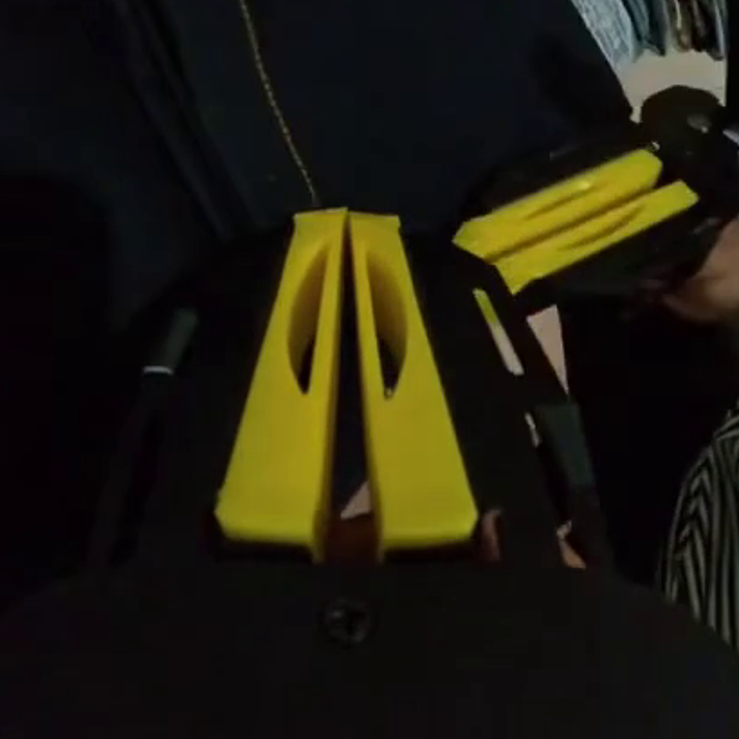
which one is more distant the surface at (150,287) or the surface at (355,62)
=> the surface at (355,62)
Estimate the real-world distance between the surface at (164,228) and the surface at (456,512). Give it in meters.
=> about 0.105 metres
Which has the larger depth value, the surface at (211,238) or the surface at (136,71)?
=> the surface at (211,238)
